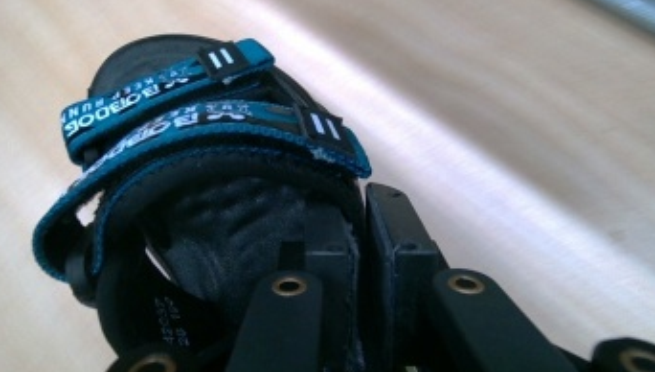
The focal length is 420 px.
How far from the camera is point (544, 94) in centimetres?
17.3

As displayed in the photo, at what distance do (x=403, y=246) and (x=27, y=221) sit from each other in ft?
0.58

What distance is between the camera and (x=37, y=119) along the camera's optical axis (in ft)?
0.64

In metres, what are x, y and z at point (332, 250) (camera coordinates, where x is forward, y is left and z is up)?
(0.077, -0.001, -0.012)

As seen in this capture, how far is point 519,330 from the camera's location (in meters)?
0.06

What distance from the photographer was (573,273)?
0.15 m

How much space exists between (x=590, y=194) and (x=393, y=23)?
0.11 meters

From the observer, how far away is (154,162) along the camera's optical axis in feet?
0.28

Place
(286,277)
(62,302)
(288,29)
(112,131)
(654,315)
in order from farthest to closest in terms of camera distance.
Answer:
(288,29), (62,302), (654,315), (112,131), (286,277)

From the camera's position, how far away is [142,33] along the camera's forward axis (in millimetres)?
204

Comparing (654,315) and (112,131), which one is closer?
(112,131)

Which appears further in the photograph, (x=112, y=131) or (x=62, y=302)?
(x=62, y=302)

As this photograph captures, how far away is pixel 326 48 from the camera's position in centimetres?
19.0

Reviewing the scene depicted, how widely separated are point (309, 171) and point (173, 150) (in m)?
0.03

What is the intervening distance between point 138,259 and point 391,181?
0.338 ft

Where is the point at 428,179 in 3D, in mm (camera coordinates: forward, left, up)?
(166, -40, 3)

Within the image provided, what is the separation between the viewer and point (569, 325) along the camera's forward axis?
0.475 feet

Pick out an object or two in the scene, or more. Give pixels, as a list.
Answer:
- sandal [202,196]
